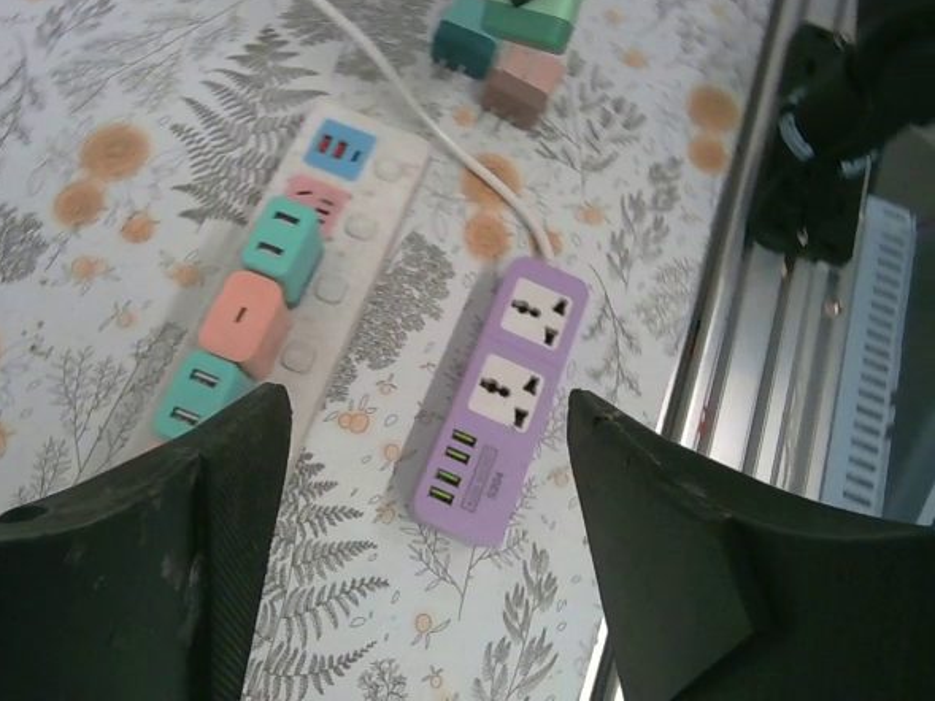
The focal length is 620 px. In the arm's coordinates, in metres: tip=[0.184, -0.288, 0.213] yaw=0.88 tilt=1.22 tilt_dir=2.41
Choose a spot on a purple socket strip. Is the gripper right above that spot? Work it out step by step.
Purple socket strip: pixel (478, 463)
Going straight down, the gripper lands at: (391, 484)
Error right in the image ≈ 0.043 m
Error up in the image ≈ 0.008 m
Image right, in the arm's axes = (cos(yaw), sin(yaw)) = (cos(0.88), sin(0.88)) = (0.637, 0.771)
Image up, in the arm's axes = (-sin(yaw), cos(yaw)) = (-0.771, 0.637)
Move = error right × image right + error up × image up = 0.043 × (0.637, 0.771) + 0.008 × (-0.771, 0.637) = (0.021, 0.038) m
New position = tip + move = (0.184, -0.288) + (0.021, 0.038) = (0.205, -0.250) m
Length of the move = √(0.021² + 0.038²) = 0.043 m
Lined up (within 0.02 m)? 0.043 ≥ 0.02, so no
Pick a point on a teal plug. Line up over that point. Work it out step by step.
Teal plug: pixel (284, 249)
Going straight down, the gripper lands at: (391, 484)
Error right in the image ≈ -0.056 m
Error up in the image ≈ 0.100 m
Image right, in the arm's axes = (cos(yaw), sin(yaw)) = (cos(0.88), sin(0.88)) = (0.637, 0.771)
Image up, in the arm's axes = (-sin(yaw), cos(yaw)) = (-0.771, 0.637)
Move = error right × image right + error up × image up = -0.056 × (0.637, 0.771) + 0.100 × (-0.771, 0.637) = (-0.113, 0.021) m
New position = tip + move = (0.184, -0.288) + (-0.113, 0.021) = (0.071, -0.267) m
Length of the move = √((-0.113)² + 0.021²) = 0.115 m
Already lined up (within 0.02 m)? 0.115 ≥ 0.02, so no
